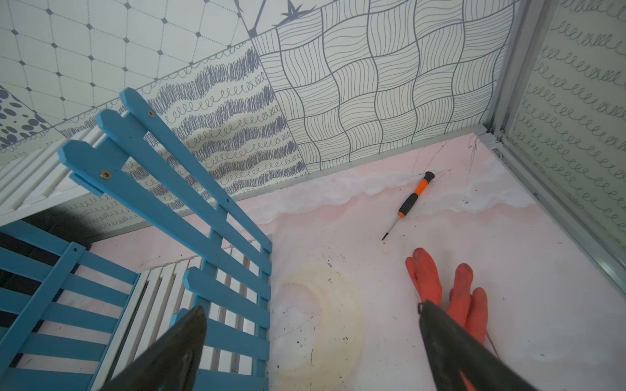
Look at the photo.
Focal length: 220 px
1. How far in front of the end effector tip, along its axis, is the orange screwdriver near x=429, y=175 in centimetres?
Around 28.6 cm to go.
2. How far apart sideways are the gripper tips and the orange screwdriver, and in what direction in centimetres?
From here, 20.1 cm right.
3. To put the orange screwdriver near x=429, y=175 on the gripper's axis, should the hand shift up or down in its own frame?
Go down.
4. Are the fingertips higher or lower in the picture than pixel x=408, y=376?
The fingertips are higher in the picture.
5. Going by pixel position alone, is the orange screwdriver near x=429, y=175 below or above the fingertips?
In the picture, the orange screwdriver near x=429, y=175 is above the fingertips.
